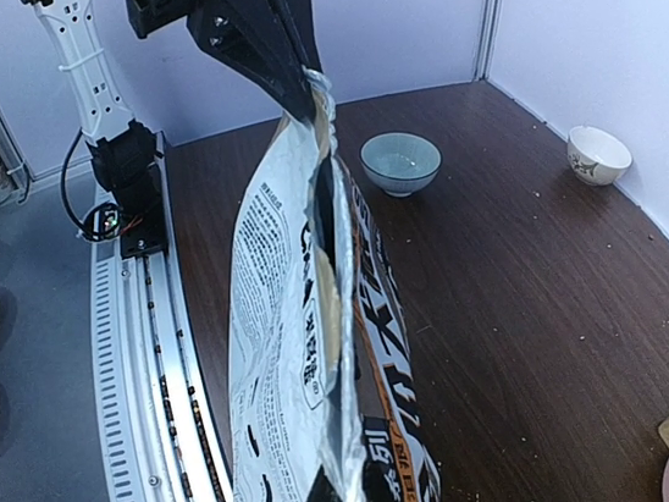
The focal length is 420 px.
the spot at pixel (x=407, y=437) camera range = 13.4 centimetres
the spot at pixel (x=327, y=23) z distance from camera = 69.6 centimetres
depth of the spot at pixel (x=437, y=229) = 54.3 centimetres
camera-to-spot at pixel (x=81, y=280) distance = 49.7 centimetres
